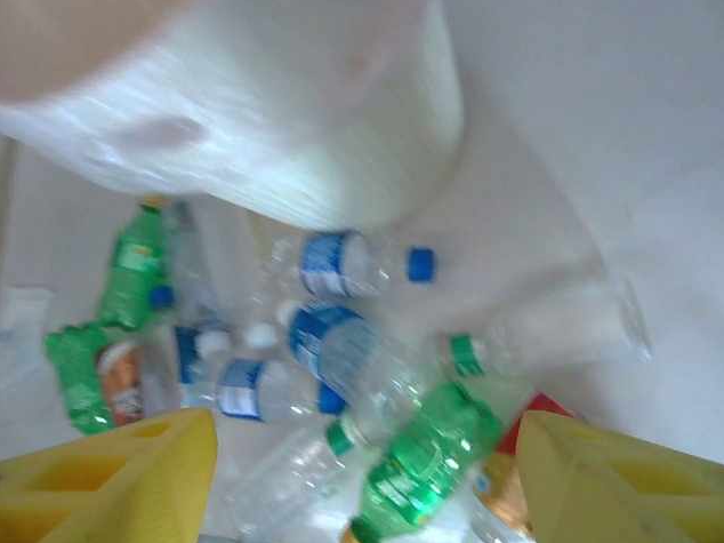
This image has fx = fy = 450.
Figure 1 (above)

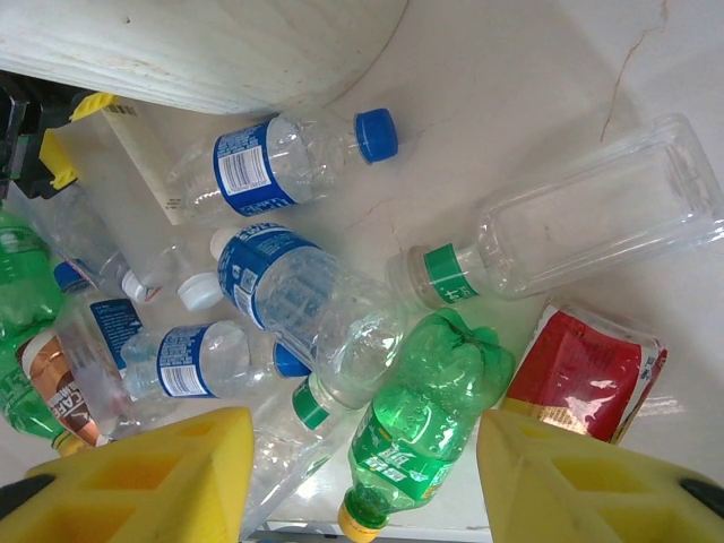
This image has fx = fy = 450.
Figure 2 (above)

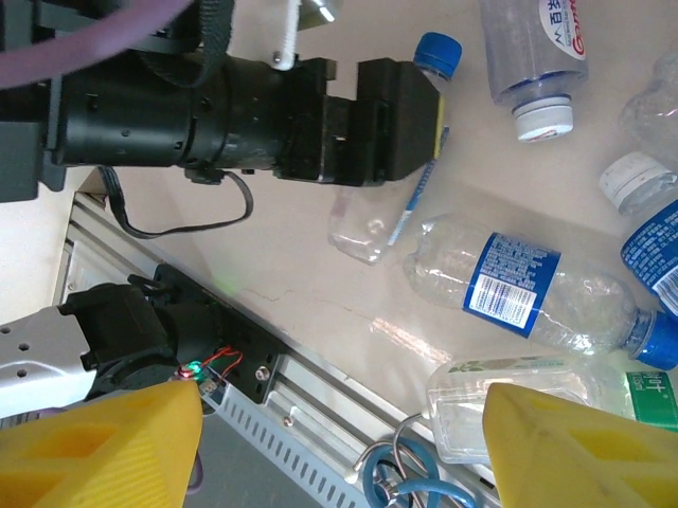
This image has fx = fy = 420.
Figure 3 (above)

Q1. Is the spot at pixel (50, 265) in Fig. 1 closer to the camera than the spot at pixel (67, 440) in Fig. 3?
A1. No

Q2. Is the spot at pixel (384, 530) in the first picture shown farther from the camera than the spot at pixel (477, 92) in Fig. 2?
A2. Yes

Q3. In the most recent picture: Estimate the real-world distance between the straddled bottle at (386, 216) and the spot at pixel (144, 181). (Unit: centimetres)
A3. 32.7

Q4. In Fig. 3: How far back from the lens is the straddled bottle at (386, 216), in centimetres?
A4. 34.0

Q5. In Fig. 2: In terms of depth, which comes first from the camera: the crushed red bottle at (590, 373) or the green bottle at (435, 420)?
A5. crushed red bottle

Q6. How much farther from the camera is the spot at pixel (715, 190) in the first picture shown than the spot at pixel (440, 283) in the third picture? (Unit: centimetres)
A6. 7.0

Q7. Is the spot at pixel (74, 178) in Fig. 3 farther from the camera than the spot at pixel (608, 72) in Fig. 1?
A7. Yes

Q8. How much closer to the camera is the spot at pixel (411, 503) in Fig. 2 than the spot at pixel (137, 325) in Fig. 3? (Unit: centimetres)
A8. 7.8

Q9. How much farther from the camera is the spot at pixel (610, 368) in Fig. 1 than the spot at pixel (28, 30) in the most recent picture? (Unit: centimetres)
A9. 21.9

